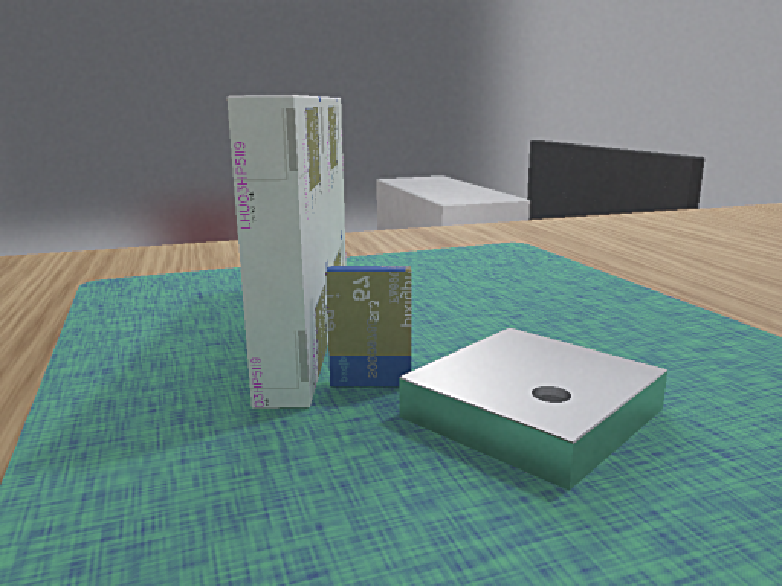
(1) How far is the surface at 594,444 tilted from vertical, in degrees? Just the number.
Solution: 0
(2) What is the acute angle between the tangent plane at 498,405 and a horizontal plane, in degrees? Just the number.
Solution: 1
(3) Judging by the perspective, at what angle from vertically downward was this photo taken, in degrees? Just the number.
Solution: 73
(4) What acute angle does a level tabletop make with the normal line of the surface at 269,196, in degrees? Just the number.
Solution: 0
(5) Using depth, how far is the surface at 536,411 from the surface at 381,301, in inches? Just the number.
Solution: 3.3
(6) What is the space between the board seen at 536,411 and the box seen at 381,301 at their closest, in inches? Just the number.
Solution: 0.6
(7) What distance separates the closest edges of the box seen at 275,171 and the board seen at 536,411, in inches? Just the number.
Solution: 1.5
